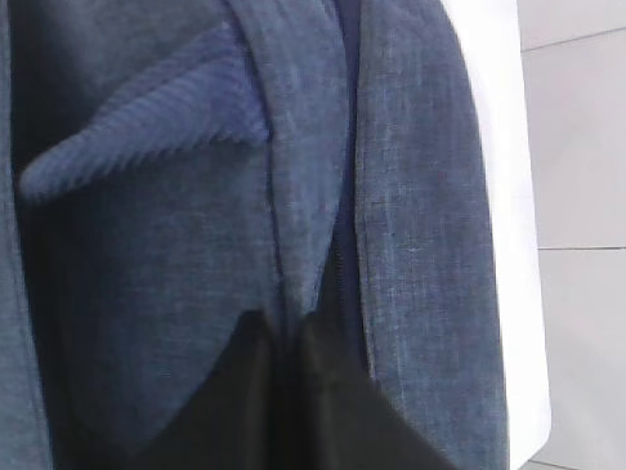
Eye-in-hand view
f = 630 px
(1) Pick the farther one: point [17, 339] or point [219, 363].
Solution: Point [17, 339] is deeper.
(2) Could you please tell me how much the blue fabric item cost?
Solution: I'm sorry, but I can't tell the price of the blue fabric item from a photo.
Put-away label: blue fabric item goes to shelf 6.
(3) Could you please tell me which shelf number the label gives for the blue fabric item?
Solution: The label says the blue fabric item goes to shelf 6.
(4) How far back from the lens is the point @ [146, 227], in m?
Solution: Looks like 0.115 m.
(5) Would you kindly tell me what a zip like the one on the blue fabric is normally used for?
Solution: A zip is normally used for opening and closing a fabric item.
(6) Could you estimate how far point [200, 155] is from the camera, in m?
Solution: Estimated at 0.107 m.
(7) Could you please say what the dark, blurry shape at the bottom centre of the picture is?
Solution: It appears to be part of the gripper that the camera is mounted on, though it is too blurry to make out in detail.
(8) What's the distance to point [110, 237] from the camera position, in m?
Solution: Close to 0.119 m.
